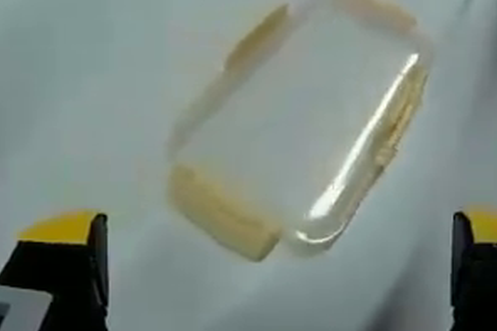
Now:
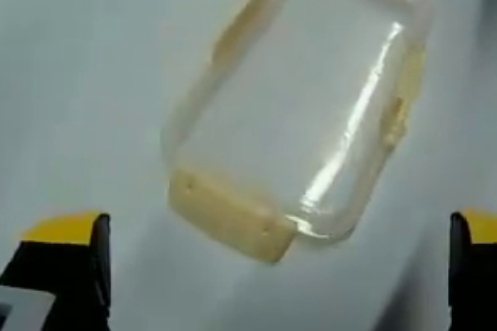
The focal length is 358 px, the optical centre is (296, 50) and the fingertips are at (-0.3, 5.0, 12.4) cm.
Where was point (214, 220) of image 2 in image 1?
[210, 220]
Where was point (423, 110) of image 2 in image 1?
[417, 136]
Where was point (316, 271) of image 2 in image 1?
[305, 277]
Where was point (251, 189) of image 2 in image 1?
[248, 194]
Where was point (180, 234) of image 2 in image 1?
[178, 228]
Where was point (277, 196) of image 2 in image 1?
[274, 204]
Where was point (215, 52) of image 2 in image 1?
[228, 63]
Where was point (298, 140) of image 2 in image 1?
[303, 151]
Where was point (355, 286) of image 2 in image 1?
[341, 294]
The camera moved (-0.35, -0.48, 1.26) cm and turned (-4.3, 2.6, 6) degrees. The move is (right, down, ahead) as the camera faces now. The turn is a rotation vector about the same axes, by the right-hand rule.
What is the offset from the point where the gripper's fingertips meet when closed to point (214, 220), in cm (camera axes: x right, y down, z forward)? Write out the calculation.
Same point in image 1: (210, 220)
Lens distortion: large, but it mostly cancels out here
Corrected for the turn = (210, 220) rotated by (4.3, -2.6, -6) degrees = (212, 198)
Disparity in y = 198 - 220 = -22 px
Pixels from centre = 198 - 50 = 148 px
Depth = (focal length * move down - pixels from centre * move ahead) / disparity = (358 * (-0.48) - 148 * 1.26) / (-22) = (-171.84 - 186.48) / (-22) = -358.32 / (-22) = 16.3 cm
Right of the camera ~ -4.2 cm
Down from the camera ~ 8.6 cm
Offset = (right, down, depth) - fingertips = (-4.2, 8.6, 16.3) - (-0.3, 5.0, 12.4) = (-3.9, 3.6, 3.9) cm
Is that point where the fingertips would close? no
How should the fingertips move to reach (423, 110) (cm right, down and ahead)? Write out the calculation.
Same point in image 1: (417, 136)
Lens distortion: too large to triangulate
Depth ~ 19.5 cm
Right of the camera ~ 7.4 cm
Down from the camera ~ 3.4 cm
Offset = (right, down, depth) - fingertips = (7.4, 3.4, 19.5) - (-0.3, 5.0, 12.4) = (7.7, -1.6, 7.1) cm
Is that point where the fingertips would close? no
